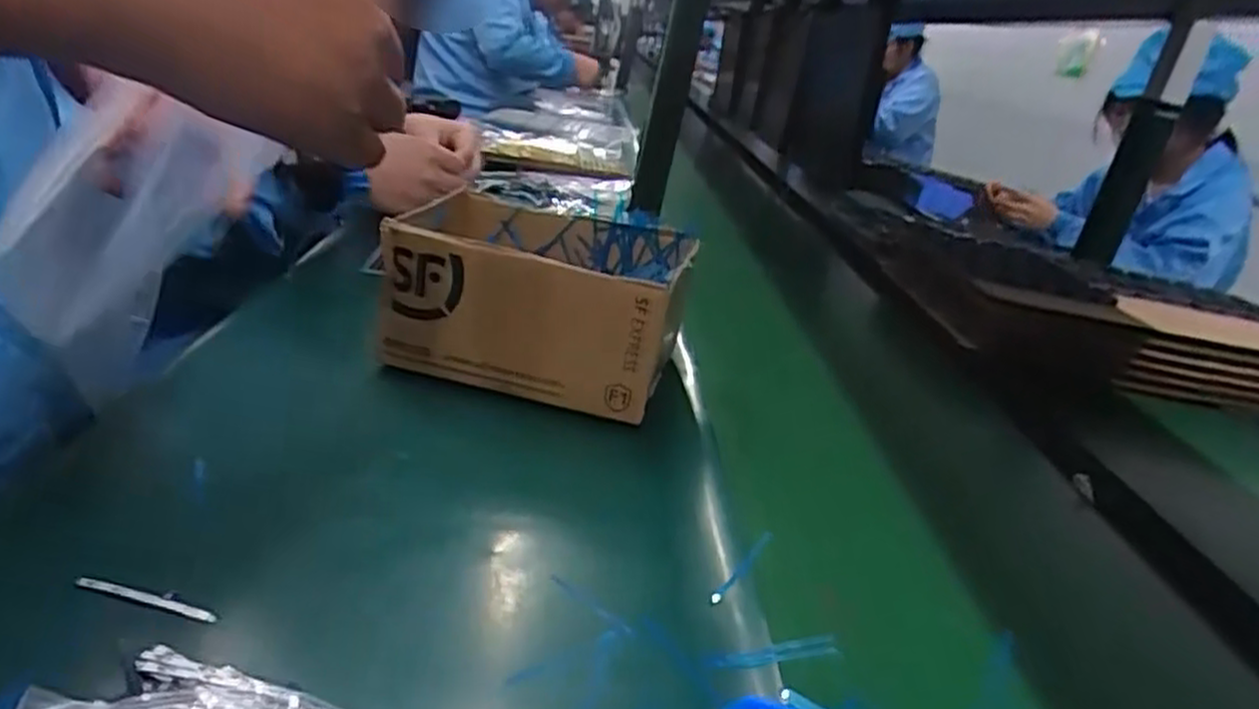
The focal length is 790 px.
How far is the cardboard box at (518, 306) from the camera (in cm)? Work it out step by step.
Endpoints: (380, 248), (682, 318)
Actual span ≈ 23.5 cm
Span in pixels = sqrt((682 - 380)^2 + (318 - 248)^2) = 310 px
Distance from the camera = focal length * actual span / span in pixels = 790 * 23.5 / 310 = 59.9 cm
